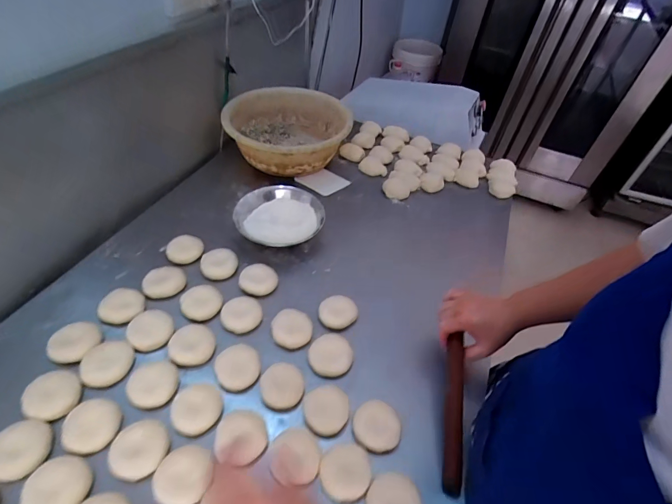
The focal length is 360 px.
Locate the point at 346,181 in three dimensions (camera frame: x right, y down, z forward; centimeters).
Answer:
(2.8, -18.8, 97.0)

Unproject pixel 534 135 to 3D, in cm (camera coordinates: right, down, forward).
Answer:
(107.6, -63.6, 198.0)

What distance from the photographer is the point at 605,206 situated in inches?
86.29

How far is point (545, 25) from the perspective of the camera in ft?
5.281

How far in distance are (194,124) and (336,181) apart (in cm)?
43.6

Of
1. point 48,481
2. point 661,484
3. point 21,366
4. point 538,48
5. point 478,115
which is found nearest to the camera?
point 661,484

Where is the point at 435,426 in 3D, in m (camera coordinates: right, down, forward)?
(0.152, 0.268, 0.558)

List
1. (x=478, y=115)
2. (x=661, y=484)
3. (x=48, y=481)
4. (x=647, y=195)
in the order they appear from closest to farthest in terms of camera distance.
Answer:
(x=661, y=484) < (x=48, y=481) < (x=478, y=115) < (x=647, y=195)

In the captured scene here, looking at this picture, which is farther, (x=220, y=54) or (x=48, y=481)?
(x=220, y=54)

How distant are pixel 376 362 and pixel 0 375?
1.922 feet

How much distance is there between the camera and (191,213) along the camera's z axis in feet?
2.855

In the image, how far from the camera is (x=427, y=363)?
2.225 feet

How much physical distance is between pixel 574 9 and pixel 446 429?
181.8 cm

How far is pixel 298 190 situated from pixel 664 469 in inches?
30.00

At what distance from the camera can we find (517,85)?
1.823 m

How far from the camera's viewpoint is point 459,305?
0.594 metres

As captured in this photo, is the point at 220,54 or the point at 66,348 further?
the point at 220,54

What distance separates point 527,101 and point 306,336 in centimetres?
186.6

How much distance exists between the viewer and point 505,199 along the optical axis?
3.253 ft

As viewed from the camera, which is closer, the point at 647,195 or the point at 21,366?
the point at 21,366

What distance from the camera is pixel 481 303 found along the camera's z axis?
0.581 meters

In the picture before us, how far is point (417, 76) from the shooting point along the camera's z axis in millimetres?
2306

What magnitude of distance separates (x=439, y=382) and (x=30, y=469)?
598mm
